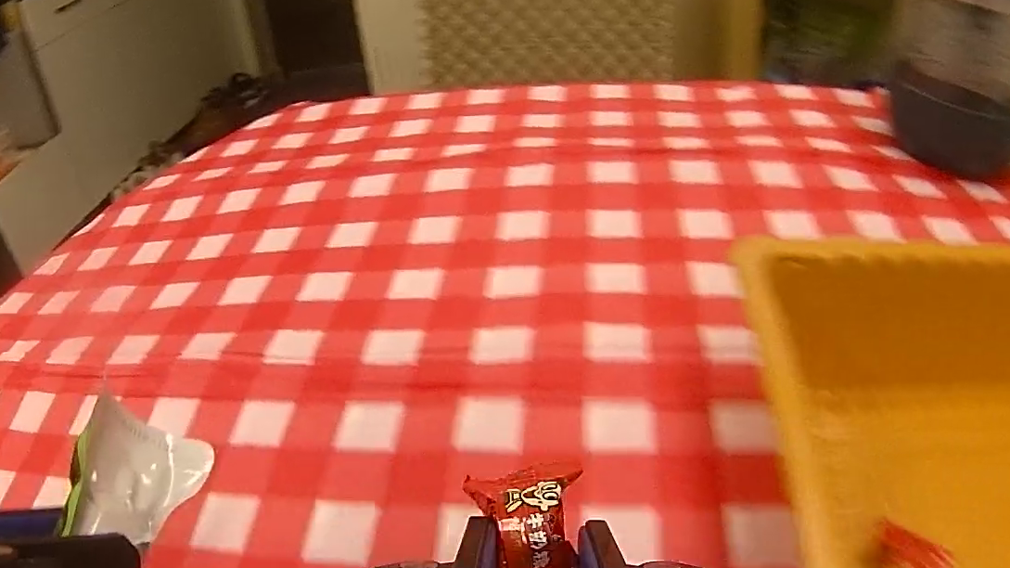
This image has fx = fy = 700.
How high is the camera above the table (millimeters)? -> 219
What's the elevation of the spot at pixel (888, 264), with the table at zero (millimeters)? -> 60
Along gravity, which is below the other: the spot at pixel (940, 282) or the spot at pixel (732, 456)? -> spot at pixel (732, 456)
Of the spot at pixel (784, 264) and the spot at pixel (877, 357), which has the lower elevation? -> spot at pixel (877, 357)
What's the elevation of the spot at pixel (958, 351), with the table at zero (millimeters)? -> 20
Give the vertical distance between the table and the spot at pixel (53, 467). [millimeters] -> 0
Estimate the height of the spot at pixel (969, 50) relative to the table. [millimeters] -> 97
